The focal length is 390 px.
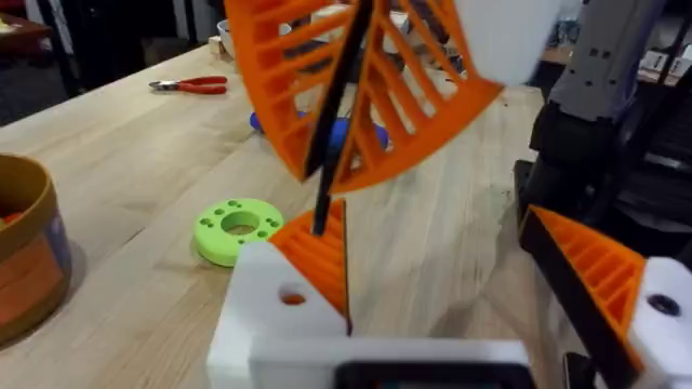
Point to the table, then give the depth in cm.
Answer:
(130,151), 52.7 cm

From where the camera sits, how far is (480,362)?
0.099 m

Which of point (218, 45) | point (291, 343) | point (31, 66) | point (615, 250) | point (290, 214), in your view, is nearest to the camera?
point (291, 343)

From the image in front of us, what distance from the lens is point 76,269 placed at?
0.357 metres

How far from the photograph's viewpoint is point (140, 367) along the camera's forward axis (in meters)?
0.289

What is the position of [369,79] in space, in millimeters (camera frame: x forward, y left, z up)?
(128, -9, 39)

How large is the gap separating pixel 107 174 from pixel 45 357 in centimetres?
25.1

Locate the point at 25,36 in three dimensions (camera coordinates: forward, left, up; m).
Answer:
(1.275, 1.028, 0.526)

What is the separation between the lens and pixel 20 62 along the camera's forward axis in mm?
3209

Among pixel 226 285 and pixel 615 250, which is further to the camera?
pixel 226 285

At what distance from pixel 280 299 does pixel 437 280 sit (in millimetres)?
300

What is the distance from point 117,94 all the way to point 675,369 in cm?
77.0

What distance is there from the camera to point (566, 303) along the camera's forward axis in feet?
0.540

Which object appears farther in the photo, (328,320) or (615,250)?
(615,250)

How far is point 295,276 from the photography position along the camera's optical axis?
118mm

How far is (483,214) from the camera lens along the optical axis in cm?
47.8

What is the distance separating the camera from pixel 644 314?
136mm

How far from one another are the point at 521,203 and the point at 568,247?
0.336m
